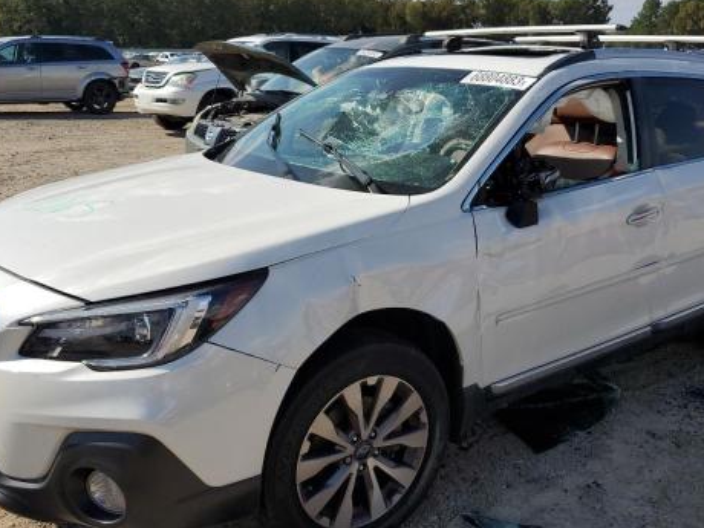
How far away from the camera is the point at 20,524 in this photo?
320 cm

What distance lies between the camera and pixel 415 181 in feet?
10.6

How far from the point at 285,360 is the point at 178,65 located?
14.6m

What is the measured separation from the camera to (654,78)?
13.3 ft

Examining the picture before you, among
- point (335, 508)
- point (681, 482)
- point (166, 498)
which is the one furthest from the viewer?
point (681, 482)

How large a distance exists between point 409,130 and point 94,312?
5.42ft

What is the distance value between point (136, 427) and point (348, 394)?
0.74 m

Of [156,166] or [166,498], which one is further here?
[156,166]

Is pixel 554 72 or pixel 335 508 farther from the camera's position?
pixel 554 72

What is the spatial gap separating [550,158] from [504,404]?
3.88 feet

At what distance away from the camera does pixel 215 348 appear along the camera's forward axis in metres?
2.47

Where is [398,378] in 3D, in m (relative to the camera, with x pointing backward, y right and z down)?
(-2.95, 0.17, 0.41)

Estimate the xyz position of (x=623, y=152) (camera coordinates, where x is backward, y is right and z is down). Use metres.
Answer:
(-3.91, 1.29, -0.53)

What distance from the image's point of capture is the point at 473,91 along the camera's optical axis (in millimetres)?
3618

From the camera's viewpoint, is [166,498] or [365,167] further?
[365,167]

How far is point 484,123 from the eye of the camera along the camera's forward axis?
3.42 m

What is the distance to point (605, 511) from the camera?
3.29 metres

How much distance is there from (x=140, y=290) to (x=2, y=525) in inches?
52.5

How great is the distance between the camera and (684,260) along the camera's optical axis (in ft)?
13.4

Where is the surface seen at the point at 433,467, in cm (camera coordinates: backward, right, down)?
(-317, 31, 78)

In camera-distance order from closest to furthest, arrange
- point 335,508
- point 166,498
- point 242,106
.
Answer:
point 166,498 < point 335,508 < point 242,106

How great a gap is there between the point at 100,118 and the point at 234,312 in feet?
59.1

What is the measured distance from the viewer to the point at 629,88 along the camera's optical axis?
392 cm
